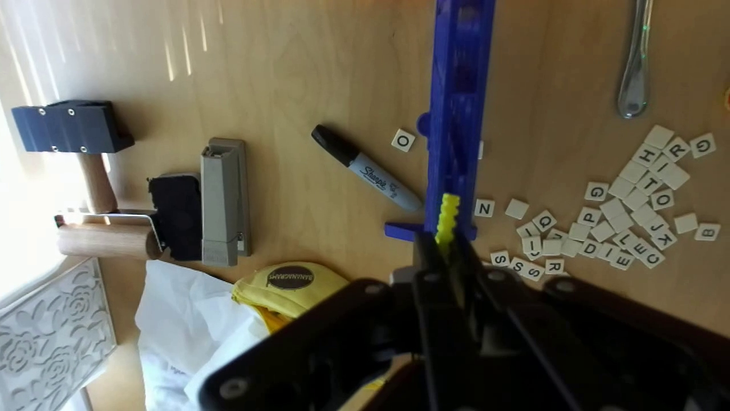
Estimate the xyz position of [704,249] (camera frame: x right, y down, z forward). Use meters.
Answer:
(0.347, 0.042, 0.432)

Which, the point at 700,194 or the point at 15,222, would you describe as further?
the point at 15,222

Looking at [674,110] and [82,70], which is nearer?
[674,110]

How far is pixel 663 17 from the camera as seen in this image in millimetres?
356

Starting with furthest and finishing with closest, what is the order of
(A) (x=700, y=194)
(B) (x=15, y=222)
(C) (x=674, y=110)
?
(B) (x=15, y=222) > (A) (x=700, y=194) > (C) (x=674, y=110)

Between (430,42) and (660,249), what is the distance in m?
0.322

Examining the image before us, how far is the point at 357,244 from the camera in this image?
1.562ft

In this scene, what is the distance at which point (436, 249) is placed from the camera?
0.150 metres

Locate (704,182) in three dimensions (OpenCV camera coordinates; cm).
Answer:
(32.6, -2.5, 40.6)

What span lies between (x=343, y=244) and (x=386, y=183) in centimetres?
9.5

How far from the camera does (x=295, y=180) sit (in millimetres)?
453

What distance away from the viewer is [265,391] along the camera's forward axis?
3.28 inches

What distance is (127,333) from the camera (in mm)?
569

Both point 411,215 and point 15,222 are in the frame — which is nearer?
point 411,215

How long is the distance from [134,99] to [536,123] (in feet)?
1.332

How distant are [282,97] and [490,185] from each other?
0.230m

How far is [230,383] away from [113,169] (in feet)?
1.526

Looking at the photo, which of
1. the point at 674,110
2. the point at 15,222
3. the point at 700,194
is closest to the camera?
the point at 674,110

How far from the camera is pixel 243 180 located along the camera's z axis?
0.447 metres

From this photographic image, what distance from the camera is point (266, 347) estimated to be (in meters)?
0.096

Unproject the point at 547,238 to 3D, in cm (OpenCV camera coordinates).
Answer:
(19.2, 3.2, 44.5)

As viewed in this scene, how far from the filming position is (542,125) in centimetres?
40.2

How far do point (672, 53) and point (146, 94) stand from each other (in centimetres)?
49.8
